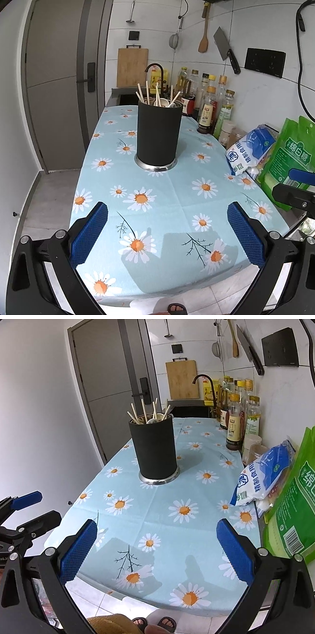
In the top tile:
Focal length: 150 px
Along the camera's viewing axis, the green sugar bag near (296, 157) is 24.4 centimetres out.
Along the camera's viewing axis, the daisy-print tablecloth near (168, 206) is 29.1 centimetres out.
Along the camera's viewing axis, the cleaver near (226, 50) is 46.9 centimetres out.
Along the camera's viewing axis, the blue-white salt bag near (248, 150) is 39.1 centimetres out.
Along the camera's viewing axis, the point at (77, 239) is 6.6 centimetres out.
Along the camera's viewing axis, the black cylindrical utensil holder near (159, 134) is 33.3 centimetres out.
